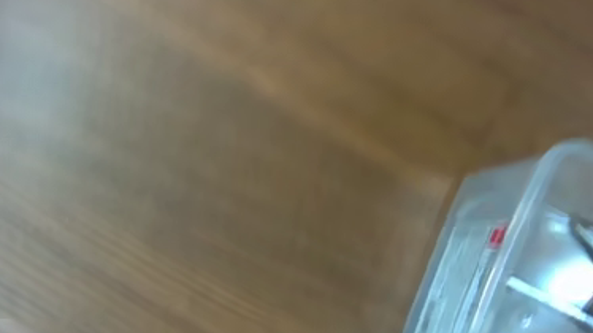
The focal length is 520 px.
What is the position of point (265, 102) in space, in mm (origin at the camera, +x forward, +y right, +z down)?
(339, -21, -41)

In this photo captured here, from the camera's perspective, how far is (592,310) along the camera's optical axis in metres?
0.381

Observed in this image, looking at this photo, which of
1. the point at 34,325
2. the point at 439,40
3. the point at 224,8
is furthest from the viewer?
the point at 439,40

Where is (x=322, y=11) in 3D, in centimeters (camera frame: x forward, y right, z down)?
(35.3, 1.7, -10.3)

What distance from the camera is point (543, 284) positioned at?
0.374m

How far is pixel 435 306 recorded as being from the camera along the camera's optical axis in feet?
1.046

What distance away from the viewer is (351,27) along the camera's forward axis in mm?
356

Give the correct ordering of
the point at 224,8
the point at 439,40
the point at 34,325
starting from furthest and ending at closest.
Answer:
the point at 439,40 → the point at 224,8 → the point at 34,325

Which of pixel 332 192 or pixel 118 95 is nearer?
pixel 118 95

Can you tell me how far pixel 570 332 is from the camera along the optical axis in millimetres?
377

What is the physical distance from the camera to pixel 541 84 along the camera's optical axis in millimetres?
386

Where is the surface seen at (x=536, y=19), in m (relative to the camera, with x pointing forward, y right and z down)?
(0.388, 0.175, -0.107)

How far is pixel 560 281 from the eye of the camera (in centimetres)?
37.7

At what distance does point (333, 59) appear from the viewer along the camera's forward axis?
0.352 meters

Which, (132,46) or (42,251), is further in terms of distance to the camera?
(132,46)

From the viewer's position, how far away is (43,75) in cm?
31.0

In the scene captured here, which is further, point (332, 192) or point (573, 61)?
point (573, 61)

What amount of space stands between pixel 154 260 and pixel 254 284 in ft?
0.214

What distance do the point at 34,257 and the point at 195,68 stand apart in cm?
15.3

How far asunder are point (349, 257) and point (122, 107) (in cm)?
17.6

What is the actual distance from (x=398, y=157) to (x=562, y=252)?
5.67 inches

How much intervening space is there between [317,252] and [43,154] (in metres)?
0.182

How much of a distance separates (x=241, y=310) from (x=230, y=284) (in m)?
0.018
